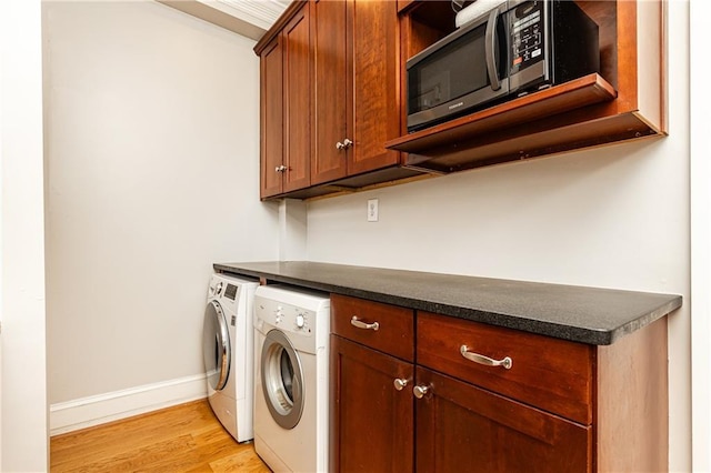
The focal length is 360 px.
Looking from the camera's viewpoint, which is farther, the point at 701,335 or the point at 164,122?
the point at 164,122

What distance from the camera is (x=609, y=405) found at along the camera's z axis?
746 millimetres

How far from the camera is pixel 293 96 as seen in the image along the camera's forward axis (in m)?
2.27

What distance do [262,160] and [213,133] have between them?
1.23 feet

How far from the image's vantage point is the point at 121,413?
2.16 meters

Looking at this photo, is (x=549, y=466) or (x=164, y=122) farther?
(x=164, y=122)

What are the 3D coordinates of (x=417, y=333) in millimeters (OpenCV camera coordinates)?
(182, 288, 1055)

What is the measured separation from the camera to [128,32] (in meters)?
2.21

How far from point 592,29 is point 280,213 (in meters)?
2.17

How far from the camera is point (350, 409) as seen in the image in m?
1.28

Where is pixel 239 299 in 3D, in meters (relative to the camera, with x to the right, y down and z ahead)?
(-0.61, 0.33, 1.88)

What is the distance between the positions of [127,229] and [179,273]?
0.42m

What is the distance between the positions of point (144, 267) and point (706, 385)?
2.66m

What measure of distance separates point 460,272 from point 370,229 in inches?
26.9

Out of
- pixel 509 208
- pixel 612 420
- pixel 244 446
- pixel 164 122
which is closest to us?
pixel 612 420

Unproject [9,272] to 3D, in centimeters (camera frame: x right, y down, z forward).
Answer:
(-106, 11, 109)

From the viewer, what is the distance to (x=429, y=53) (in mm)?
1312

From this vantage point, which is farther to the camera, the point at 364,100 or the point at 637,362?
the point at 364,100

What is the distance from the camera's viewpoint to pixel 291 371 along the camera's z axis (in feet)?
5.42

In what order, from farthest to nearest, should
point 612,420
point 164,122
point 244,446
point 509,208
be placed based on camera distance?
point 164,122 > point 244,446 > point 509,208 > point 612,420

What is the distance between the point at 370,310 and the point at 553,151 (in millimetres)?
899

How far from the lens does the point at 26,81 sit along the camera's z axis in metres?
1.13

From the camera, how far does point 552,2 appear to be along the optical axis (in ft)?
3.19
